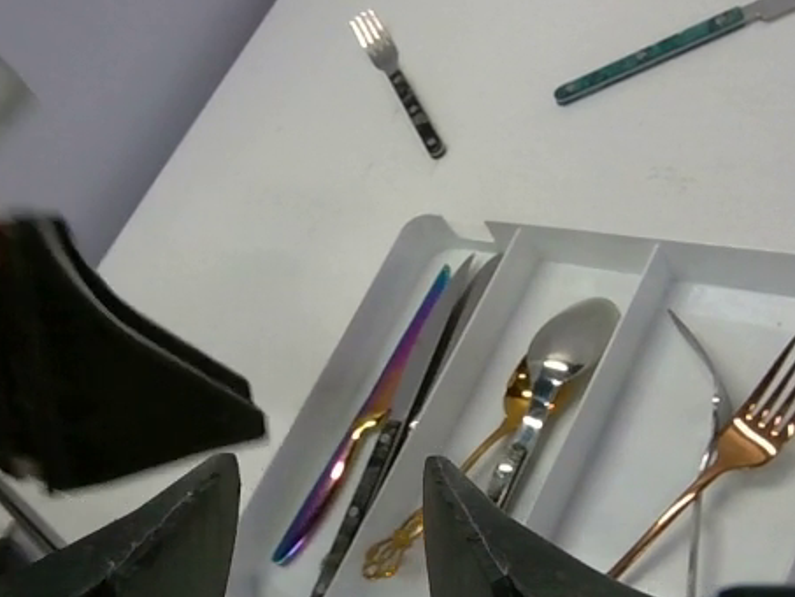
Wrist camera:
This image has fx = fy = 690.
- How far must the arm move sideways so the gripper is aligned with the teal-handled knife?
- right: 21.1 cm
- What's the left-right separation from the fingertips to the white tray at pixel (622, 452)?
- right: 13.5 cm
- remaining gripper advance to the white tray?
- around 11.0 cm
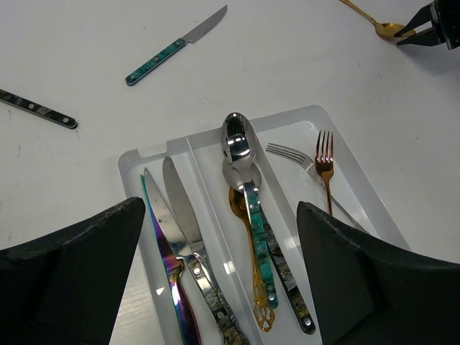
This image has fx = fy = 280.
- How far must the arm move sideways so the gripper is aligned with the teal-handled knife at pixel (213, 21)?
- left: 2.5 cm
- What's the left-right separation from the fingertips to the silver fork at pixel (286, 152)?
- right: 7.7 cm
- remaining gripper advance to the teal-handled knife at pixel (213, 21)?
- around 40.5 cm
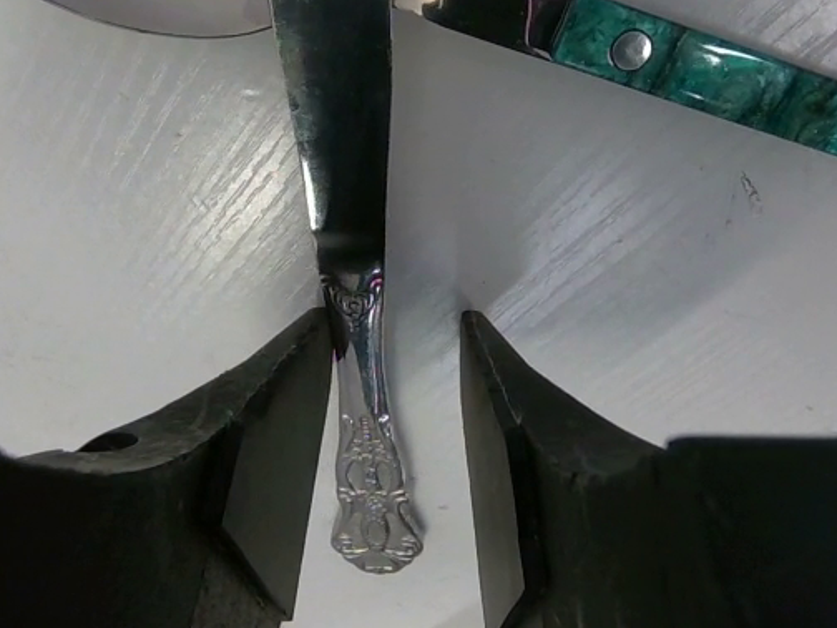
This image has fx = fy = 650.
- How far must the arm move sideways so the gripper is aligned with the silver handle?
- left: 0.6 cm
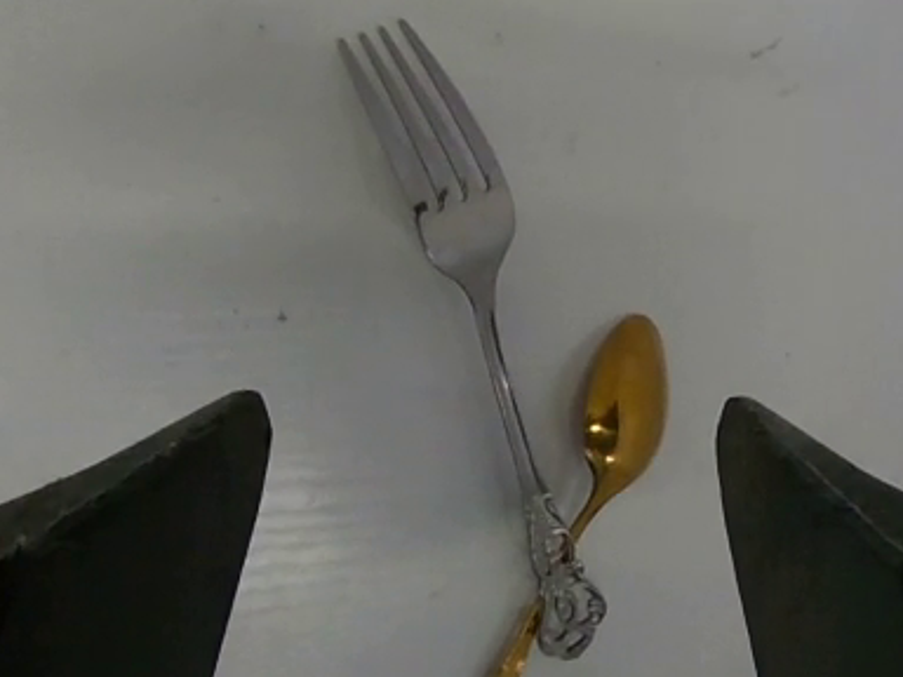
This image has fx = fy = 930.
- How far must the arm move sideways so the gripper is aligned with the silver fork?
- left: 1.6 cm
